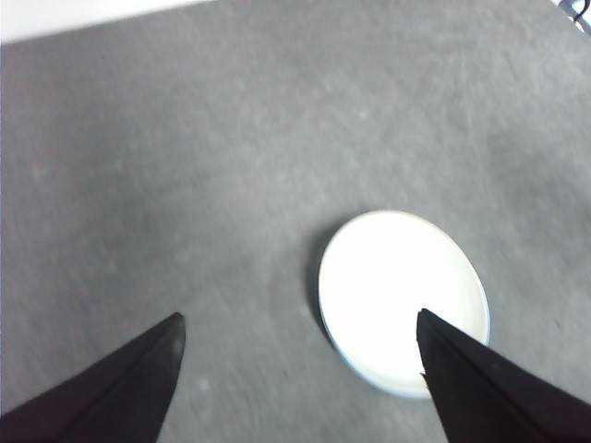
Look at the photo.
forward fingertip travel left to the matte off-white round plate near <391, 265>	347 mm
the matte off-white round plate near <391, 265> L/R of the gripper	right
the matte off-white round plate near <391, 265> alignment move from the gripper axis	right by 105 mm, down by 153 mm
